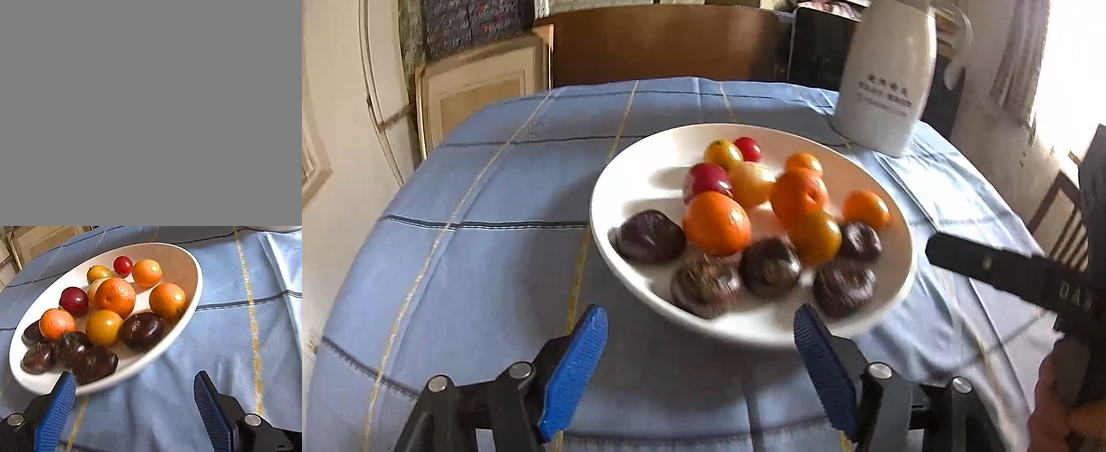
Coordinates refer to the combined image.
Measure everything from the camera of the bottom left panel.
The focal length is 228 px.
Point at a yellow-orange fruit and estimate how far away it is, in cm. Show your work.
Pixel: (104, 327)
Edges: (85, 322), (118, 332)
Apparent size = √((118 − 85)² + (332 − 322)²) = 34 px
True size ≈ 3.5 cm
Depth = focal length × true size ÷ apparent size = 228 × 3.5 ÷ 34 = 23.5 cm
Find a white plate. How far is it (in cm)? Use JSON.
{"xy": [185, 267], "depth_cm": 25.8}
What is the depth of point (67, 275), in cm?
36.6
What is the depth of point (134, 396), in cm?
19.2
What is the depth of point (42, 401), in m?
0.090
